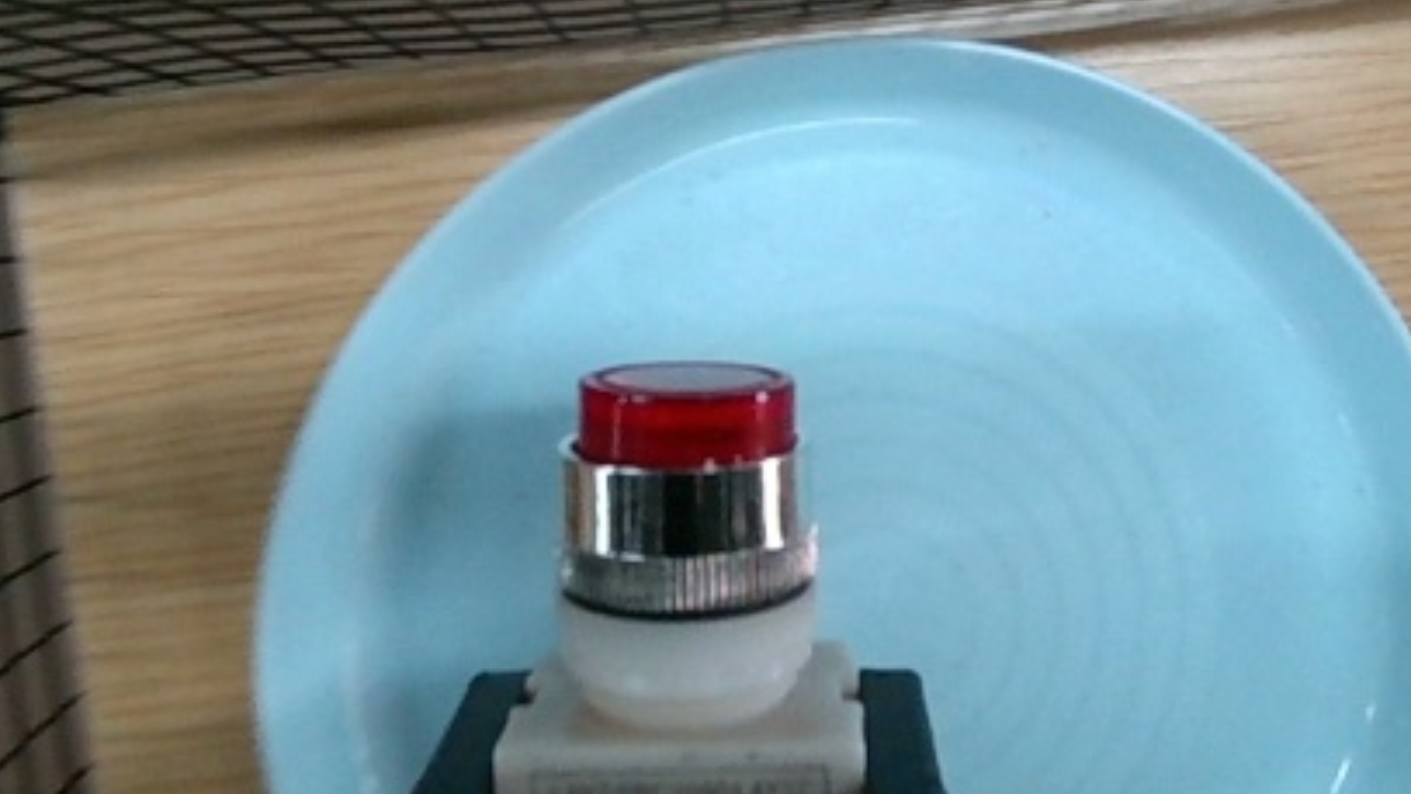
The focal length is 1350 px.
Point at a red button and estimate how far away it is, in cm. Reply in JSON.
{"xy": [643, 414], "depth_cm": 14.5}
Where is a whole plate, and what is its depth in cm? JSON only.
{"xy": [1142, 487], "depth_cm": 22.3}
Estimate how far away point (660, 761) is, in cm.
13.5
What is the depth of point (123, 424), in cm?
23.5
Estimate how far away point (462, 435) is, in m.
0.211
